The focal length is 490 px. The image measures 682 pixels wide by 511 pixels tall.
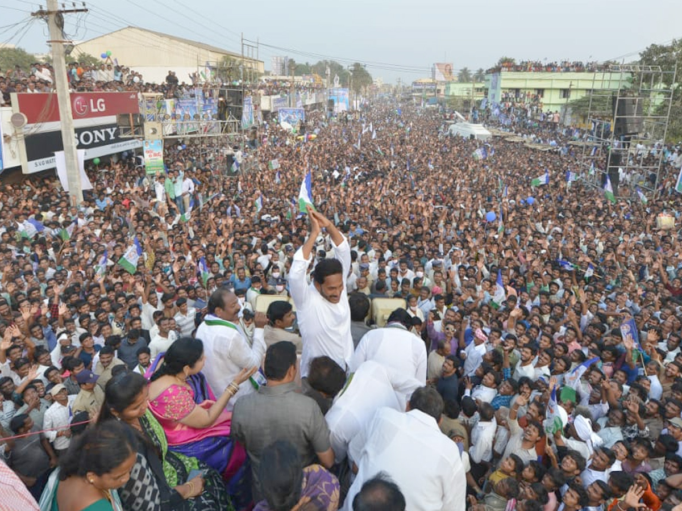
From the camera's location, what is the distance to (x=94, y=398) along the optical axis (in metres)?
3.86

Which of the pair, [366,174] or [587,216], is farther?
[366,174]

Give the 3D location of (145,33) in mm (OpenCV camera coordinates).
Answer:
(-14919, -16961, 37469)

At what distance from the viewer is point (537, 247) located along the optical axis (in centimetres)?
838

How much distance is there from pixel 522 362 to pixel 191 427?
3133mm

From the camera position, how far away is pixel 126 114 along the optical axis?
1564 cm

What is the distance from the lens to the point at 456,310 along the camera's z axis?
17.9 ft

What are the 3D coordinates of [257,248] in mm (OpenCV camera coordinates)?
(-1376, -107, 8047)

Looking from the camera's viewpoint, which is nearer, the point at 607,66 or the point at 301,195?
the point at 301,195

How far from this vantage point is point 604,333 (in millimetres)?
5301

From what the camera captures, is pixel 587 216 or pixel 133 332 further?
pixel 587 216

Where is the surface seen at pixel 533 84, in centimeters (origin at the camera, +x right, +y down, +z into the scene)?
(1809, -1601, 4597)

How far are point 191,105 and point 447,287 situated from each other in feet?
44.3

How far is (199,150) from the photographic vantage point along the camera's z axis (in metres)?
18.5

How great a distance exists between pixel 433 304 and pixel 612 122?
11.7m

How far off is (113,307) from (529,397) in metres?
4.28

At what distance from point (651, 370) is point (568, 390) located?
916 mm

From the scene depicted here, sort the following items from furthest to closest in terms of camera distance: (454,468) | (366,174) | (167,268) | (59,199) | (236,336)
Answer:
(366,174), (59,199), (167,268), (236,336), (454,468)

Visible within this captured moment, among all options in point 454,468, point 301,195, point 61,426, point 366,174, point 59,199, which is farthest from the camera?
point 366,174

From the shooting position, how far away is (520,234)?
8.87 meters

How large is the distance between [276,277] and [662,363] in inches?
182

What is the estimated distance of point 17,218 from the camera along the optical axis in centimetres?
853

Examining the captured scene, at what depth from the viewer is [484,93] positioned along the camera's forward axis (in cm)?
5606
